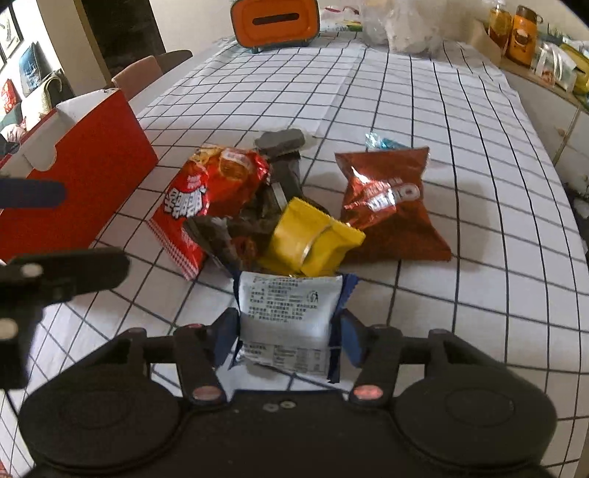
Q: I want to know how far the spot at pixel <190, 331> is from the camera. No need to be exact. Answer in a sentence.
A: The spot at pixel <190, 331> is at a depth of 9 cm.
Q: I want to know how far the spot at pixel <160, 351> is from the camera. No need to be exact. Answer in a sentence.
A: The spot at pixel <160, 351> is at a depth of 8 cm.
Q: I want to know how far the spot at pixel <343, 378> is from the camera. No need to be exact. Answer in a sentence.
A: The spot at pixel <343, 378> is at a depth of 13 cm.
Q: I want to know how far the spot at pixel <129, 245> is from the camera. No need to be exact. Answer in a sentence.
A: The spot at pixel <129, 245> is at a depth of 22 cm.
